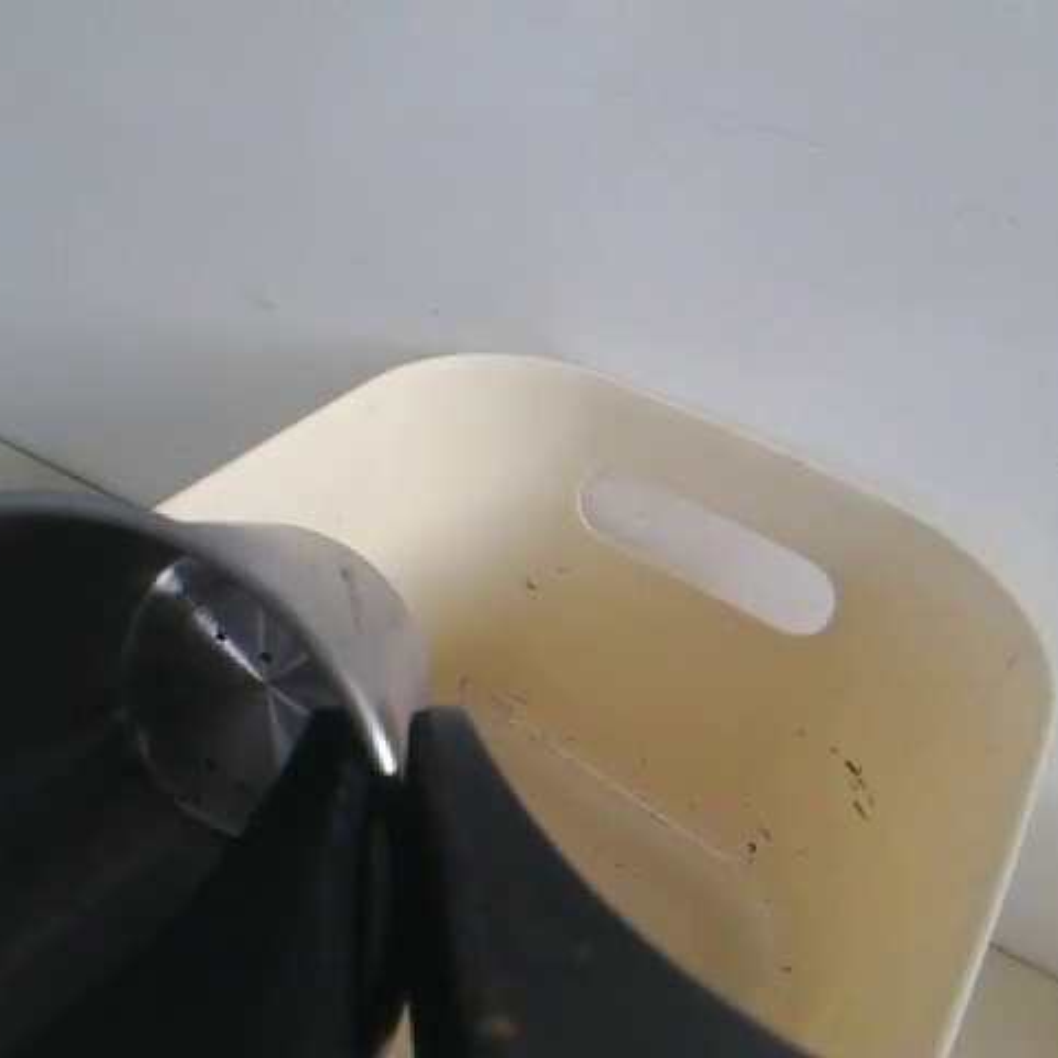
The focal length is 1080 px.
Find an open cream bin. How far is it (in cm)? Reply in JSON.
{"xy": [827, 750], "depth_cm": 30.7}
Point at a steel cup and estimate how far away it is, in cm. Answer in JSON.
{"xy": [12, 772], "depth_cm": 15.1}
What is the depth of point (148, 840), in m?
0.159
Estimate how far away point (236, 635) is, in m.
0.168
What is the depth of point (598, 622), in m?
0.345
